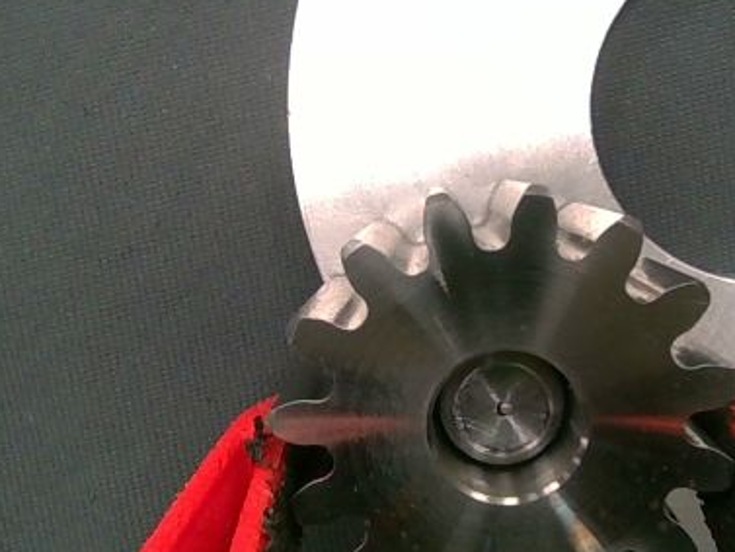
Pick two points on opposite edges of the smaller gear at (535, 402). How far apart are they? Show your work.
Actual size ≈ 4.2 cm
Edge pixels: (295, 497), (672, 348)
Size in the image = √((672 - 295)² + (497 - 348)²) = 405 px
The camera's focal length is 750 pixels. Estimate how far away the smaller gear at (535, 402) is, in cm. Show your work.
Distance from the camera = focal length × actual size / size in the image = 750 × 4.2 / 405 = 7.8 cm
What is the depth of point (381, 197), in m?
0.105
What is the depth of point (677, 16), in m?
0.110
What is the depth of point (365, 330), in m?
0.076
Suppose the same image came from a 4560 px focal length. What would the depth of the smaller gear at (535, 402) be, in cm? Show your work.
Distance from the camera = focal length × actual size / size in the image = 4560 × 4.2 / 405 = 47.3 cm
